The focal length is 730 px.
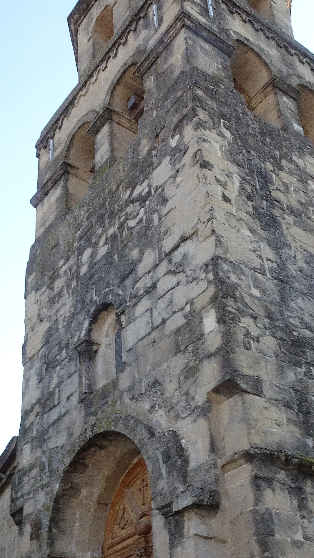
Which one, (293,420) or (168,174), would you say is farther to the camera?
(168,174)

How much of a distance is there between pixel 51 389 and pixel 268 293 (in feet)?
11.0

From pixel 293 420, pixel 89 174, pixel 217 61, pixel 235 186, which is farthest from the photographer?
pixel 89 174

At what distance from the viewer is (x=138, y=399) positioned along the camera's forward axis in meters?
7.21

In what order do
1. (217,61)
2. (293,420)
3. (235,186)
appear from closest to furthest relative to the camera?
(293,420) < (235,186) < (217,61)

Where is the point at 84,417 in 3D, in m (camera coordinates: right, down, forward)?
(-0.81, 1.55, 8.10)

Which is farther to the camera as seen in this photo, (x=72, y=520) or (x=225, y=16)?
(x=225, y=16)

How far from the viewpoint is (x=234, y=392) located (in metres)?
6.12

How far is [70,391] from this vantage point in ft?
28.4

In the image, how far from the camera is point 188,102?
27.4ft

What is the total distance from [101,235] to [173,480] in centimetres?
401

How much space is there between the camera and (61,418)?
28.3 feet

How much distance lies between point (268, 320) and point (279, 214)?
170 centimetres

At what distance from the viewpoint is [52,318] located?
9.84m

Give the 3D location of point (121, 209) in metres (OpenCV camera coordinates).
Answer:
(-0.43, -0.84, 9.04)

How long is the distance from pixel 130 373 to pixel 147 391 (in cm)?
46

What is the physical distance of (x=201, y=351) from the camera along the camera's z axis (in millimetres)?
6546

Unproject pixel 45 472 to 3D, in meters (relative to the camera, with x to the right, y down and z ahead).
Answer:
(-1.32, 2.28, 8.46)

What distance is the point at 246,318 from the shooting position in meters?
6.69

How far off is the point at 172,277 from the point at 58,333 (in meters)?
2.66

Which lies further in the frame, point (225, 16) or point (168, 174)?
point (225, 16)

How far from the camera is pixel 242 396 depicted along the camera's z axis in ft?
19.9

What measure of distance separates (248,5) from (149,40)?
2.07 meters
